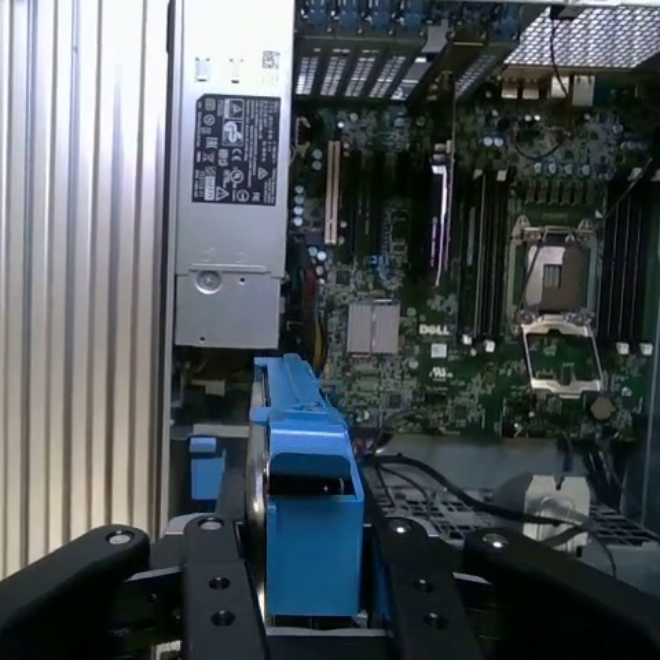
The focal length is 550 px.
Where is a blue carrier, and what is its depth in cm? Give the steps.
Position in the image: (303, 509)
Edge pixels: (264, 490), (362, 484)
Size in pixels = sqrt((362 - 264)^2 + (490 - 484)^2) = 98 px
Real size ≈ 2.2 cm
Distance = focal length * real size / size in pixels = 550 * 2.2 / 98 = 12.3 cm
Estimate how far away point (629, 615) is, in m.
0.087
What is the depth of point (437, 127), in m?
0.414
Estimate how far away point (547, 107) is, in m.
0.456
